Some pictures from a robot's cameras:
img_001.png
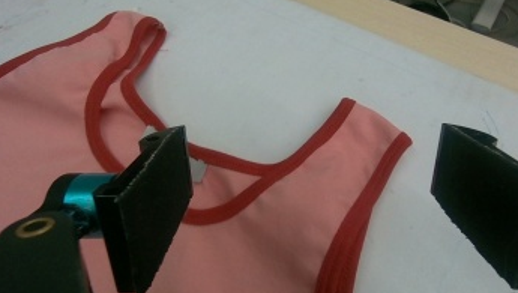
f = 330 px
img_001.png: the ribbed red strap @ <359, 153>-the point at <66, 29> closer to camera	the ribbed red strap @ <359, 153>
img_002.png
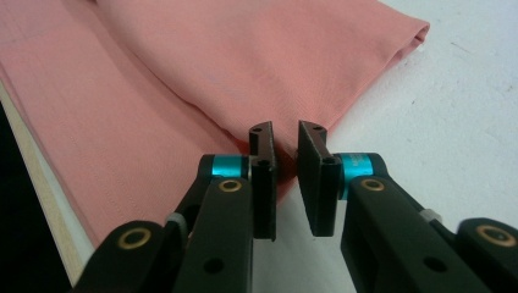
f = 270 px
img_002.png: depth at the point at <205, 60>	15.4 cm
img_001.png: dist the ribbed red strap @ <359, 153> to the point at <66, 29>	28.4 cm
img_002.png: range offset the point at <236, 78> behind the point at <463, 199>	3.5 cm
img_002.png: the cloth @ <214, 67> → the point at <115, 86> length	5.8 cm
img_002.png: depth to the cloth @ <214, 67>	15.0 cm
